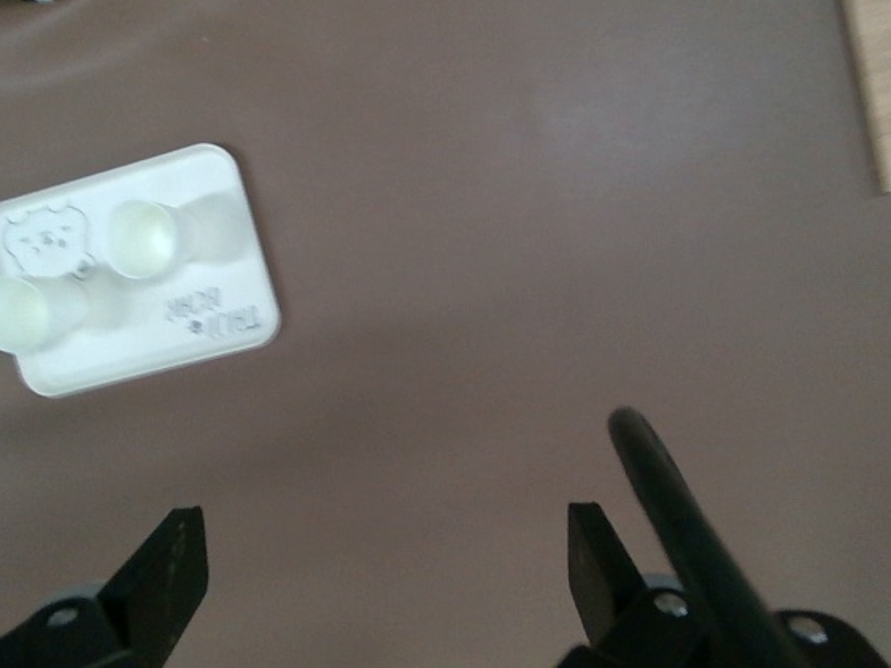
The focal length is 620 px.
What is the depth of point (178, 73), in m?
0.64
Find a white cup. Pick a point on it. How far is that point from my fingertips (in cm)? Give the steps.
Where the fingertips would meet: pixel (385, 513), depth: about 16.4 cm
White cup: pixel (21, 311), depth: about 60.1 cm
Forward = object depth - fingertip depth = 60.1 - 16.4 = 43.7 cm
Right of the fingertips: about -38.9 cm
Down from the fingertips: about -3.8 cm
Straight-line distance = sqrt(forward^2 + right^2 + down^2) = sqrt(43.7^2 + (-38.9)^2 + (-3.8)^2) = 58.6 cm
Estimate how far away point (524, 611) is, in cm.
67.6
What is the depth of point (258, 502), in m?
0.69
